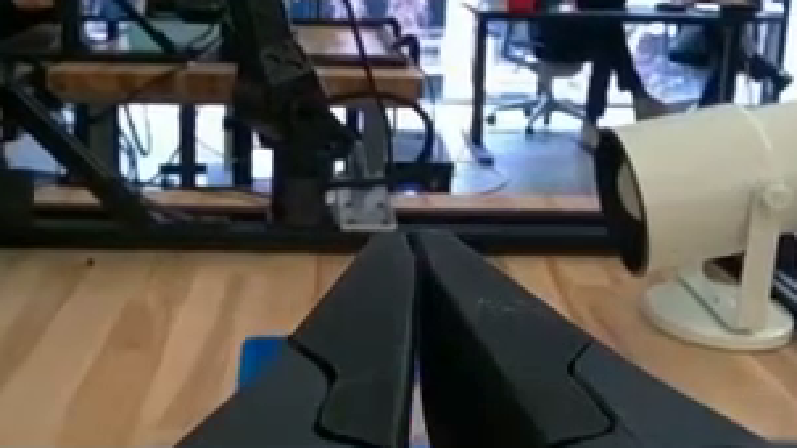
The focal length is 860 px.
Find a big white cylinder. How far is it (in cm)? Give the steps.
Location: (700, 162)
Endpoints: (709, 109), (743, 244)
Size in the image = sqrt((743 - 709)^2 + (244 - 109)^2) = 139 px
True size: about 9.5 cm
Depth = focal length * true size / size in the image = 860 * 9.5 / 139 = 58.8 cm
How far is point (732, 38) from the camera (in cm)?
362.7
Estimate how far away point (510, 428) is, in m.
0.067
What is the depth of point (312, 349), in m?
0.074
